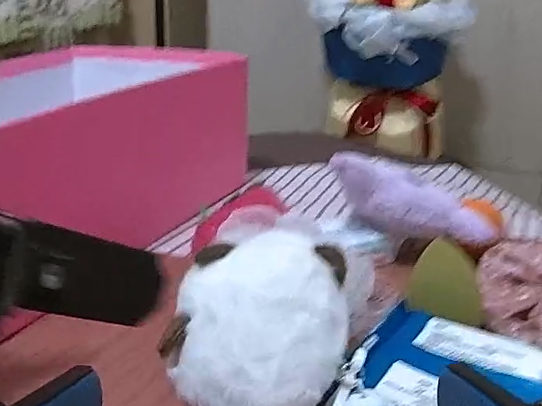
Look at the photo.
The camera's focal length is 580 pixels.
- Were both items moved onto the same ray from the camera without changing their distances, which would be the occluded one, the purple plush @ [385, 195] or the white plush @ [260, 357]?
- the purple plush
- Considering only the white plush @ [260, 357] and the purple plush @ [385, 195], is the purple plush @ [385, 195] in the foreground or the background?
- the background
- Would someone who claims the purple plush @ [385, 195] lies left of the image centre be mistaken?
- yes
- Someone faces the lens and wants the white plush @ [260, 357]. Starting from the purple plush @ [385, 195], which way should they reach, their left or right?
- right
